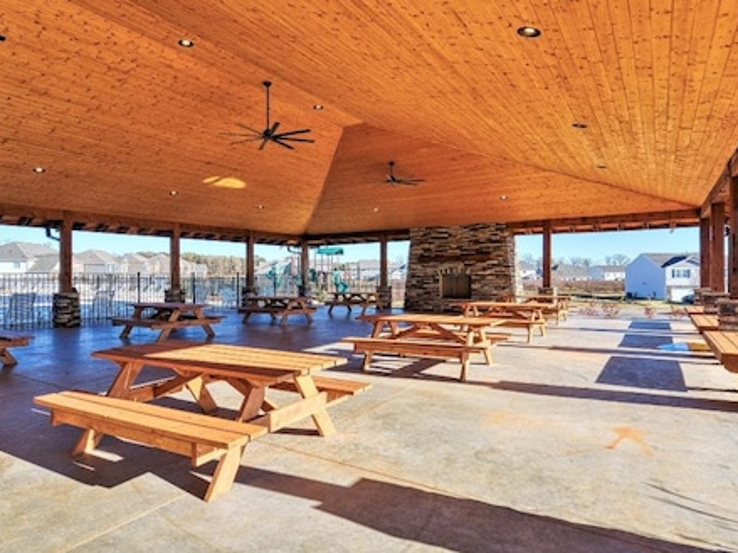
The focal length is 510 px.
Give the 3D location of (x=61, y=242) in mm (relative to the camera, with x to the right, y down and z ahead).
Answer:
(-7750, -846, 12420)

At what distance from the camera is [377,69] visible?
5.70 metres

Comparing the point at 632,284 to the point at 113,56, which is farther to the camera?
the point at 632,284

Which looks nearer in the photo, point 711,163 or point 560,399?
point 560,399

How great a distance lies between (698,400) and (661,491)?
9.08ft

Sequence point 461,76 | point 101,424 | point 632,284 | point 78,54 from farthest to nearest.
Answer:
point 632,284 → point 78,54 → point 461,76 → point 101,424

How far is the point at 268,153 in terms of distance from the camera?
1147 centimetres

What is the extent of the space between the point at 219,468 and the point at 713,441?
3.67 metres

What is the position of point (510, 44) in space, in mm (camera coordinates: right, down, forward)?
(1149, -1908, 4280)

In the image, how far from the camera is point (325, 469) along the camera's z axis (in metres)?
3.34

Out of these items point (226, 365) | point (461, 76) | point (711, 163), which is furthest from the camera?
point (711, 163)

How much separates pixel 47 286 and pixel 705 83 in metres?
22.4

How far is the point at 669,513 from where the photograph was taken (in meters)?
2.83

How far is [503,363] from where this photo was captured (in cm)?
737

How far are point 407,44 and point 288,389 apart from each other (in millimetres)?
3241

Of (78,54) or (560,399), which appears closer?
(560,399)

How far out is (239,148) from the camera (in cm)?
1089

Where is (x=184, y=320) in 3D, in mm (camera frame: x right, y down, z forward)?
(-3814, 896, 10311)

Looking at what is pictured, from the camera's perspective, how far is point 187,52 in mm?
7052

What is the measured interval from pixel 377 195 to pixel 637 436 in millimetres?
11431

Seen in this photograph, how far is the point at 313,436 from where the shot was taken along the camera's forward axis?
159 inches

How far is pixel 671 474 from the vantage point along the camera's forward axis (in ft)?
11.1

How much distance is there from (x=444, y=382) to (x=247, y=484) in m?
3.45
